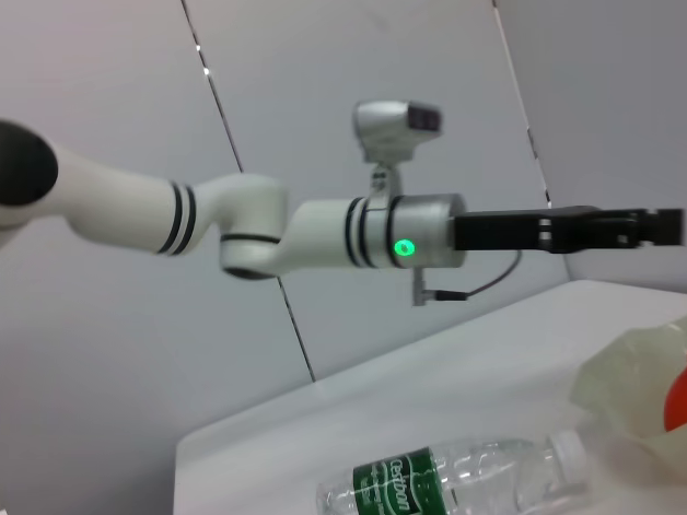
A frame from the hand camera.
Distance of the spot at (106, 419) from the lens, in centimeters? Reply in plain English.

The depth of the spot at (106, 419) is 82.4 cm.

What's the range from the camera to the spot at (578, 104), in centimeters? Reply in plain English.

The range from the camera to the spot at (578, 104) is 83.5 cm.

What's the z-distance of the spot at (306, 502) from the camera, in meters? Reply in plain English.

In camera coordinates, the spot at (306, 502) has a depth of 0.556 m.

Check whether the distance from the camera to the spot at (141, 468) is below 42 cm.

Nope.

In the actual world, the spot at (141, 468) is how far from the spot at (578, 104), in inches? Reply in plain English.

As the crow flies, the spot at (141, 468) to the spot at (578, 104) is 28.0 in.

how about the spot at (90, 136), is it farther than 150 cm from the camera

Nope.

